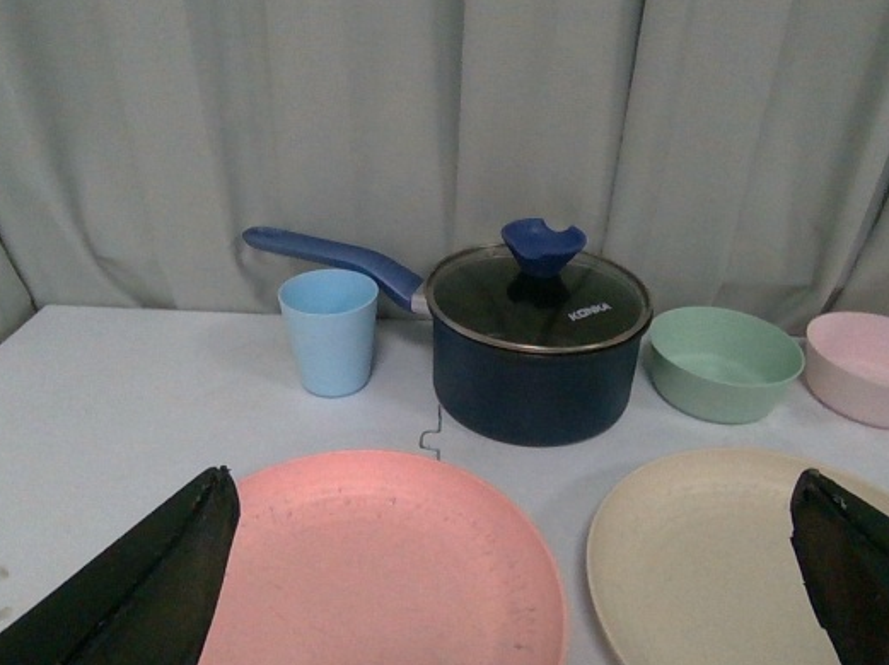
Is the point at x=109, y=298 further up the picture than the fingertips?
yes
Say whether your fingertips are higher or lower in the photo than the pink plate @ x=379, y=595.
higher
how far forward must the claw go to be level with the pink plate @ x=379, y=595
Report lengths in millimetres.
approximately 181 millimetres
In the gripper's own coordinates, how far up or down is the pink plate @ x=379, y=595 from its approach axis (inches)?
down 10.0 inches
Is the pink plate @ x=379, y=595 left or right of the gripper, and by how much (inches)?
left 1.7 inches
